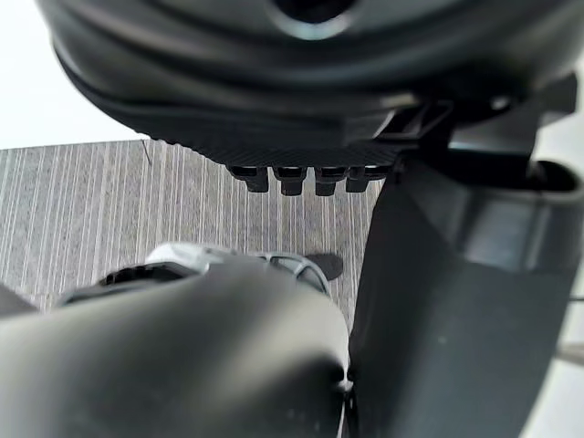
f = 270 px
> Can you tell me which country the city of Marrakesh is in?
Marrakesh is in Morocco.
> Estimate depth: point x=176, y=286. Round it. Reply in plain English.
Its depth is about 3 inches.
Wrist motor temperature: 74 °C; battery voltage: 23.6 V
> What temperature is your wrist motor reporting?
My wrist motor is reporting 74 °C.
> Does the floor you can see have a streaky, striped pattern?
Yes, it does.
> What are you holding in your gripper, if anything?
Nothing that can be clearly seen.
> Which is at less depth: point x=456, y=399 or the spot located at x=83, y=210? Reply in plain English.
point x=456, y=399
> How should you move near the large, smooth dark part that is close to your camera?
Slowly, avoiding bumps or scrapes.
